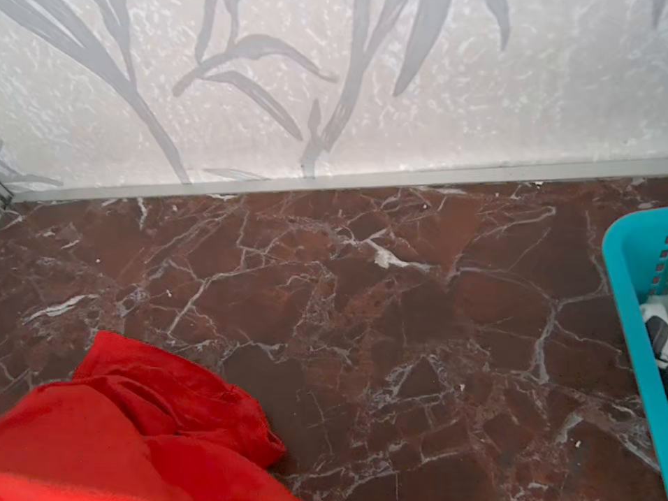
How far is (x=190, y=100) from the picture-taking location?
623 millimetres

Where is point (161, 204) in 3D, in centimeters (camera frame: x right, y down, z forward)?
(-26.0, -6.1, 69.9)

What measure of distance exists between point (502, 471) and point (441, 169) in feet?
1.182

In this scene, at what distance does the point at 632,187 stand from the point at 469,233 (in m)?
0.168

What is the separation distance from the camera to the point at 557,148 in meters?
0.583

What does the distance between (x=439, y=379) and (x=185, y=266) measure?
1.163 feet

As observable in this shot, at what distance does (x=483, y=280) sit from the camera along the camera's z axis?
1.659ft

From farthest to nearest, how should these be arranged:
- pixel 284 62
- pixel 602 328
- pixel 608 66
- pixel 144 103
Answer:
pixel 144 103 > pixel 284 62 > pixel 608 66 > pixel 602 328

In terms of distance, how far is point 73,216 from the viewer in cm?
73.5

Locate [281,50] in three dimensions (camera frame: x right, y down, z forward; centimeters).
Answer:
(-6.1, -20.4, 55.1)

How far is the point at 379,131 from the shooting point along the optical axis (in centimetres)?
60.9

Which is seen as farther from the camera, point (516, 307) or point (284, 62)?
point (284, 62)

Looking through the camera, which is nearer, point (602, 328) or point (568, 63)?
point (602, 328)

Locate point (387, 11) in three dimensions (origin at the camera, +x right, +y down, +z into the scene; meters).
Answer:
(0.050, -0.217, 0.502)

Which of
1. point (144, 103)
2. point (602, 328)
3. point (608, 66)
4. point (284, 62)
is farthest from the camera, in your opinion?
point (144, 103)

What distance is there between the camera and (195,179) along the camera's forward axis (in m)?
0.734

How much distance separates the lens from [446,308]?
49.6 centimetres

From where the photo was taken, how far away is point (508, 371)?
445mm

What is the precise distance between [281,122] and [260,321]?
0.245 m

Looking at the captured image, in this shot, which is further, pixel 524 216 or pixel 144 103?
pixel 144 103

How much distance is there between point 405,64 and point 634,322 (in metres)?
0.334

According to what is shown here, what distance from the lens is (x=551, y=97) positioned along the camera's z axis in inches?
21.21

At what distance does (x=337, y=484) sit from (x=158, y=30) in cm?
50.2
